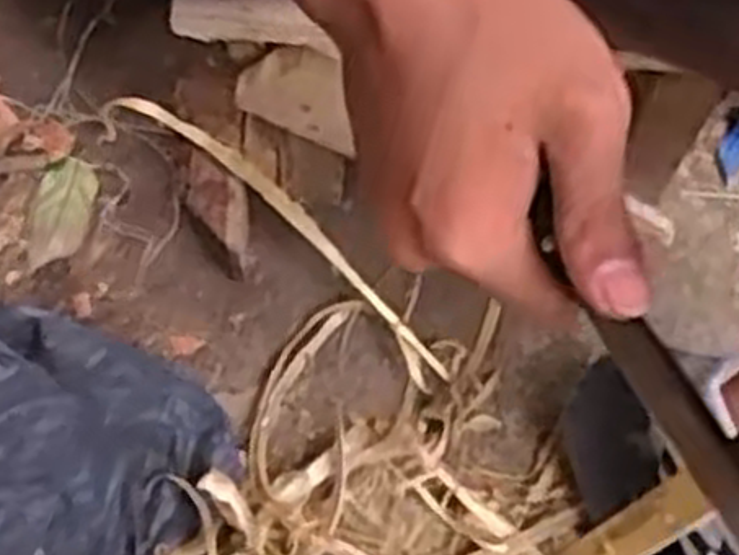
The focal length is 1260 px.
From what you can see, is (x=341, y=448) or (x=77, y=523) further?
(x=341, y=448)

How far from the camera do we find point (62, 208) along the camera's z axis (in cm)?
79.3

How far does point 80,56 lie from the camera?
2.742ft

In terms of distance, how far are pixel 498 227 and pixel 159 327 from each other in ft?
1.385

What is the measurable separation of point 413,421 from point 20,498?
23.1 centimetres

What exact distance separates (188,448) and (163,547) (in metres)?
0.055

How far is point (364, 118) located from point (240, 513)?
325 millimetres

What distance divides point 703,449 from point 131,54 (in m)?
0.591

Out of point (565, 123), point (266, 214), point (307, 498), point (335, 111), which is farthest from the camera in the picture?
point (266, 214)

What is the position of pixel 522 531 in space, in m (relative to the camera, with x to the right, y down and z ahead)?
(0.085, 0.142, 0.714)

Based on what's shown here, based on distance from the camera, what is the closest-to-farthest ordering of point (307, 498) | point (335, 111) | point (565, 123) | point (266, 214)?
point (565, 123)
point (335, 111)
point (307, 498)
point (266, 214)

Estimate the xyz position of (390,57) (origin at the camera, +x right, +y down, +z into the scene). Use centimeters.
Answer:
(0.6, -6.5, 37.5)

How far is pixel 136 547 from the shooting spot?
26.43 inches

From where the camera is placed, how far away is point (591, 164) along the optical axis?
35.7cm

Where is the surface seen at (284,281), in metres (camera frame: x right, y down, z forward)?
(-0.053, 0.003, 0.777)

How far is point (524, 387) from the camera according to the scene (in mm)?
757

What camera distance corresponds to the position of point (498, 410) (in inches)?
29.53

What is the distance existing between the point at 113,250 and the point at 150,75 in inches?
5.13

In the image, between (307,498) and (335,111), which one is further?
(307,498)

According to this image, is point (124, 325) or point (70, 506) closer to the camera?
point (70, 506)

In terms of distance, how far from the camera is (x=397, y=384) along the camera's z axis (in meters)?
0.762

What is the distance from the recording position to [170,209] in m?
0.799

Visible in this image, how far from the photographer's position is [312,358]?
0.758 m
